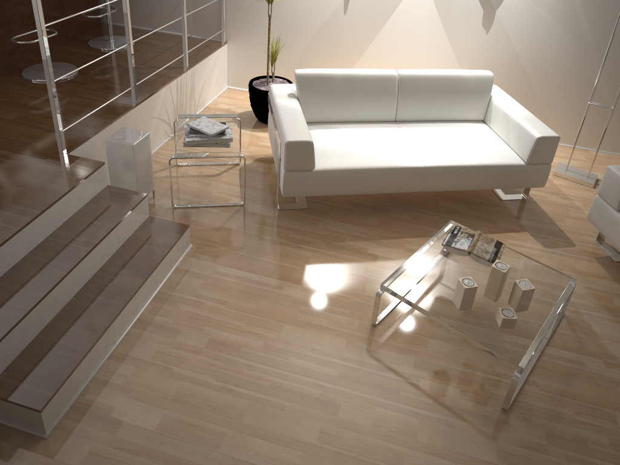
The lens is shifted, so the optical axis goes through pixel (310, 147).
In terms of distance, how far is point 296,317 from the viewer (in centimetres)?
264

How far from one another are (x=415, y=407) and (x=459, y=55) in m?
3.00

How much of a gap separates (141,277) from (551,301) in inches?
77.8

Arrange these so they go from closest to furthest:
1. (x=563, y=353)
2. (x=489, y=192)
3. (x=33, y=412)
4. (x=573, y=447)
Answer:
(x=33, y=412) < (x=573, y=447) < (x=563, y=353) < (x=489, y=192)

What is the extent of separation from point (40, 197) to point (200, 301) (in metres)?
0.94

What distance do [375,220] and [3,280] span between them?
6.80 ft

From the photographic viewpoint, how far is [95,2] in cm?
499

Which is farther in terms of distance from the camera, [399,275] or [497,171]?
[497,171]

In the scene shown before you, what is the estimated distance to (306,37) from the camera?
186 inches

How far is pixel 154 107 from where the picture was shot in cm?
387

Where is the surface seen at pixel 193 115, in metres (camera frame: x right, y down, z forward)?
(-0.80, -0.22, 3.65)

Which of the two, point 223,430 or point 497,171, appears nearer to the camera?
point 223,430

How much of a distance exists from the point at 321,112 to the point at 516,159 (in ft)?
4.34

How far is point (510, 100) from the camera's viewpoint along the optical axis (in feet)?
12.5

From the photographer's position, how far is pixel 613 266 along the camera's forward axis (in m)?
3.16

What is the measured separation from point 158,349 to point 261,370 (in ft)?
1.58

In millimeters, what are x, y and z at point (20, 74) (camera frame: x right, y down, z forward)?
(-2159, -548, 3950)

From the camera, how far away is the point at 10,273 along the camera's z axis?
235cm

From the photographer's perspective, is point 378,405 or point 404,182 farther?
point 404,182

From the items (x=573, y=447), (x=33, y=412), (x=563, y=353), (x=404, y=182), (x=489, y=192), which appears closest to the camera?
(x=33, y=412)

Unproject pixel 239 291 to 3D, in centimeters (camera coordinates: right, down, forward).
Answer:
(-37, 75, 277)

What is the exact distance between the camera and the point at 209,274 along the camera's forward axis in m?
2.86

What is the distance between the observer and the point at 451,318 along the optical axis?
237 cm
